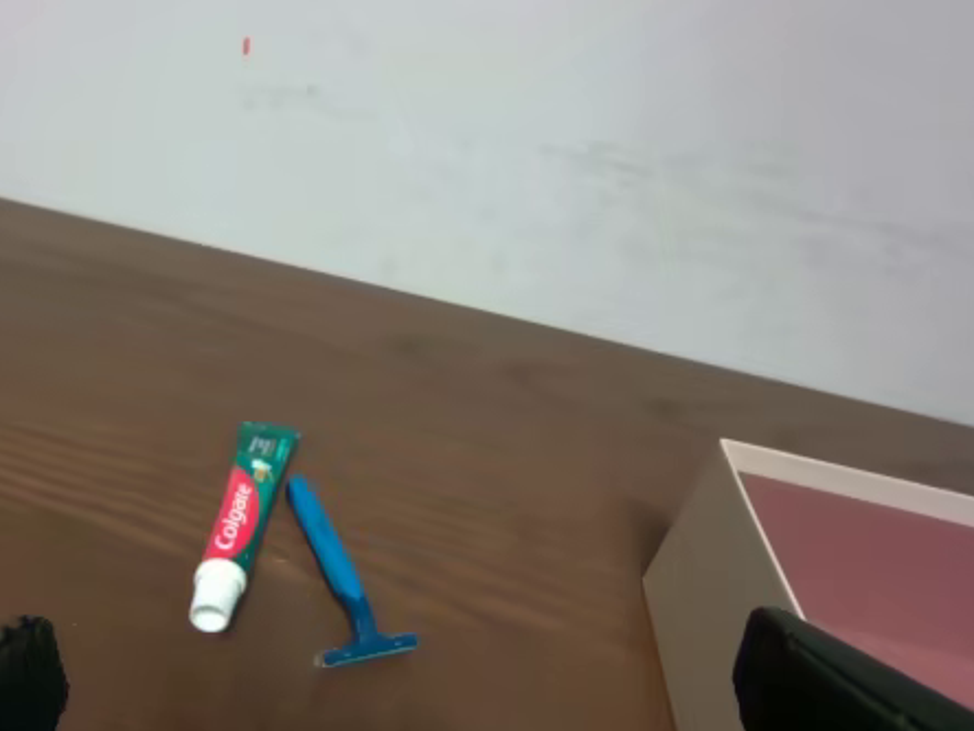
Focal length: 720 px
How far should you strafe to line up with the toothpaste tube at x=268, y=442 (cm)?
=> 6.2 cm to the left
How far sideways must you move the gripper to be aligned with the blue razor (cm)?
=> 0.5 cm to the left
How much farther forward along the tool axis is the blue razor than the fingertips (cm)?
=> Approx. 14.7 cm
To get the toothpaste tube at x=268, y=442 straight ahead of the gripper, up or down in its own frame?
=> Down
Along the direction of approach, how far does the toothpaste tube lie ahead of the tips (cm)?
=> Approx. 26.5 cm
